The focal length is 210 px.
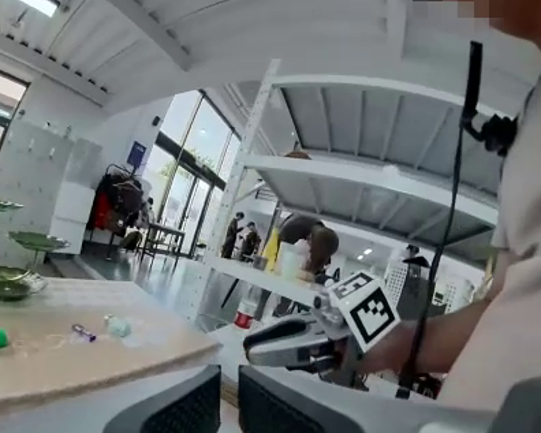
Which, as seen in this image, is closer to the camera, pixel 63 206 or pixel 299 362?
pixel 299 362

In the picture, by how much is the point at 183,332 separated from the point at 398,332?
61.3 centimetres

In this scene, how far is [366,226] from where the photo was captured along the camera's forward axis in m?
1.091

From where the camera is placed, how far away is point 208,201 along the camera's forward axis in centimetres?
554.6

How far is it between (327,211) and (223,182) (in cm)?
523.9

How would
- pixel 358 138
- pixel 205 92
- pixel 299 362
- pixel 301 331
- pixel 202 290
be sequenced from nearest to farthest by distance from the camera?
pixel 299 362 < pixel 301 331 < pixel 202 290 < pixel 358 138 < pixel 205 92

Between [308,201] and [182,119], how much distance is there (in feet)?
14.356

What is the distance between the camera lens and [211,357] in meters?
0.545

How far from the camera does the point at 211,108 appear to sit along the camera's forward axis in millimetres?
5047

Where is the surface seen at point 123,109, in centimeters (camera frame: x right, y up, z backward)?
(-210.6, 174.3, -261.8)

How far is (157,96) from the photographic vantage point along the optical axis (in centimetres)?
232.0

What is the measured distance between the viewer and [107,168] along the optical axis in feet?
9.209

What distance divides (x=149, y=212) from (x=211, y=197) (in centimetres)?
225.9

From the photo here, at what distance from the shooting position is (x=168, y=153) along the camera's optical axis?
4.151m

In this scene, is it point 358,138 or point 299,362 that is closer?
point 299,362

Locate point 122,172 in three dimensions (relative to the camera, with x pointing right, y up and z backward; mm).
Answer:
(-2397, 843, -2965)

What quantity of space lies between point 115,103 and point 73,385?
375.7 cm

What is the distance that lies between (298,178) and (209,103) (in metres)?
5.151

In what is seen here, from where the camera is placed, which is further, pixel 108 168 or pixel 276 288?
pixel 108 168

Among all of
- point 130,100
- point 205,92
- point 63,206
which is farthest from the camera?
point 205,92

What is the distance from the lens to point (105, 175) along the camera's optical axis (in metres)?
2.710

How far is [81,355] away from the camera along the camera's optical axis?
0.259 metres

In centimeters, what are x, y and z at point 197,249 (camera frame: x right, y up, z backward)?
(-196.4, -84.4, -529.1)
